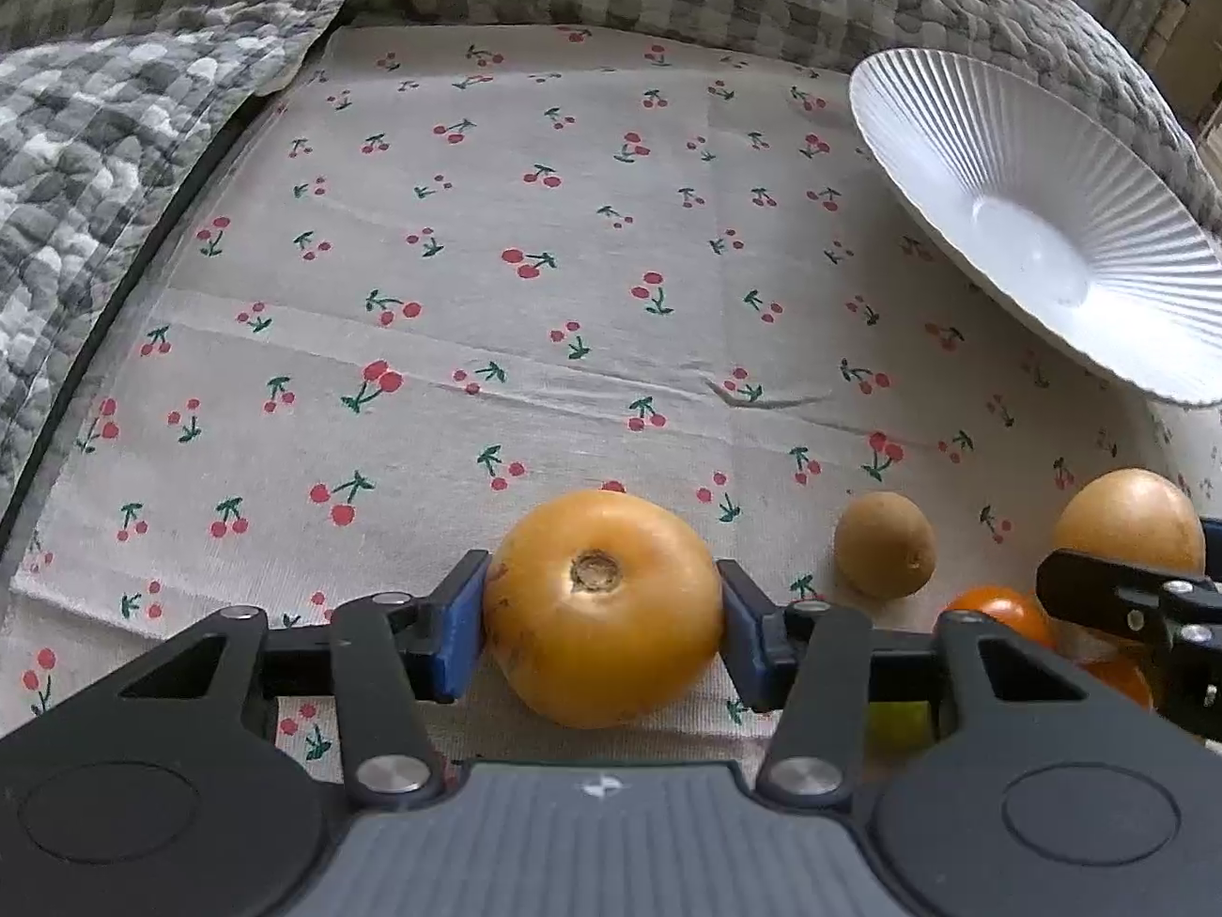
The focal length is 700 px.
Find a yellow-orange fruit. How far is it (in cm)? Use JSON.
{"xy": [604, 602], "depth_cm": 12.9}
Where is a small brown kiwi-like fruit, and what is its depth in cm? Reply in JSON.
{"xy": [886, 544], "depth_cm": 16.7}
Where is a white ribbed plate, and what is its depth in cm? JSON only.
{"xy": [1044, 228], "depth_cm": 27.8}
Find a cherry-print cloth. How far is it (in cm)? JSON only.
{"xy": [527, 292], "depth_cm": 22.0}
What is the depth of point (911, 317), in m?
0.239
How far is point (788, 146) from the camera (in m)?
0.287
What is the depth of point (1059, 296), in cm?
25.3
